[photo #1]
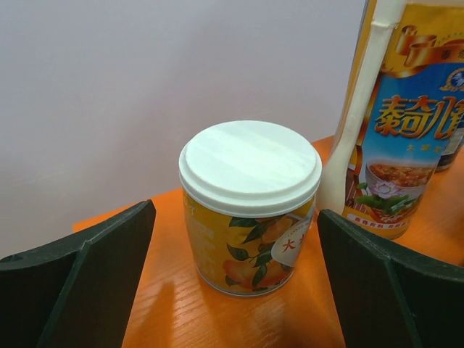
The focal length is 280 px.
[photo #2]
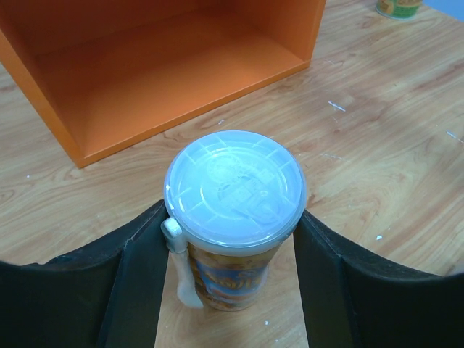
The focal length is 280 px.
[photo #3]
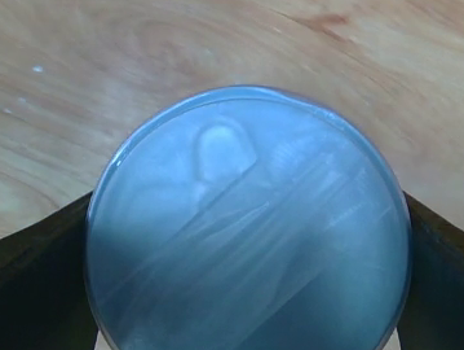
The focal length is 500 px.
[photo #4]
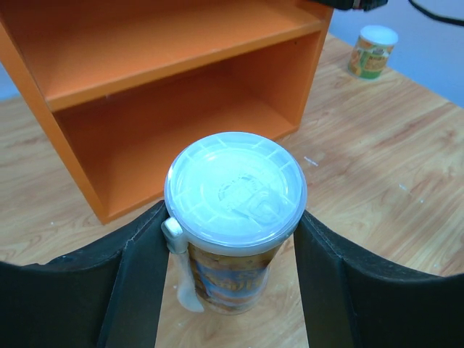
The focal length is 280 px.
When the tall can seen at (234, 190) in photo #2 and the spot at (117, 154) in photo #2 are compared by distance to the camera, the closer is the tall can seen at (234, 190) in photo #2.
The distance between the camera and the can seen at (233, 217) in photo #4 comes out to 11.9 cm.
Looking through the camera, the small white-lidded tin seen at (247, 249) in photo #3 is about 10.7 cm away.
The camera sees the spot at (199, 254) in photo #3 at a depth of 10.8 cm.
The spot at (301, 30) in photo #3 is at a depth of 20.9 cm.
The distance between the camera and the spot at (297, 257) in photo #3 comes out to 10.6 cm.
